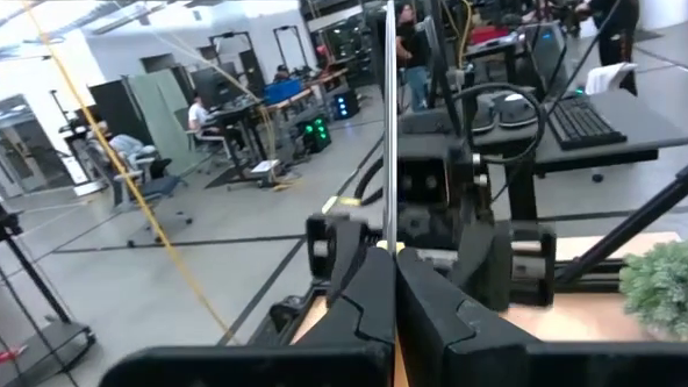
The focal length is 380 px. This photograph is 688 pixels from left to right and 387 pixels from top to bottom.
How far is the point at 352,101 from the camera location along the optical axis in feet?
20.08

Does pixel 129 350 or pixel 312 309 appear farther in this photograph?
pixel 129 350

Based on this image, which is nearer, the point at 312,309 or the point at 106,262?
the point at 312,309

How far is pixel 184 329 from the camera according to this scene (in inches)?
92.36

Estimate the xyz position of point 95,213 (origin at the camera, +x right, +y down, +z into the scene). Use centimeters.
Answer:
(-341.4, 27.2, 520.9)

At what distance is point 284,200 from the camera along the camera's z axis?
392.1 cm

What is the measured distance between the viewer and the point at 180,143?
18.313 feet

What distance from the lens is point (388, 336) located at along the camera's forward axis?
61 millimetres

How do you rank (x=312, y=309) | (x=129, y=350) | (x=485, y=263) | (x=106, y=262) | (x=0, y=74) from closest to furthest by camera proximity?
(x=485, y=263)
(x=312, y=309)
(x=129, y=350)
(x=106, y=262)
(x=0, y=74)

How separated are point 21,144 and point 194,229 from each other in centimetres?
306.7

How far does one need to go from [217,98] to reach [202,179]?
4.899ft

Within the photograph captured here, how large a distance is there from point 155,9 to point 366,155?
3.76 m

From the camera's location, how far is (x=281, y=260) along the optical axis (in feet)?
9.21

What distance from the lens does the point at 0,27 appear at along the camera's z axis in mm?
4698

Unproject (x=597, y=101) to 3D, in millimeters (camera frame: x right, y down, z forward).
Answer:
(897, -324, 1296)

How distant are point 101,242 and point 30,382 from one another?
219.4 centimetres

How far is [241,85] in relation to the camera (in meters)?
4.59

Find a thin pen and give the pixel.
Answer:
[389, 110]
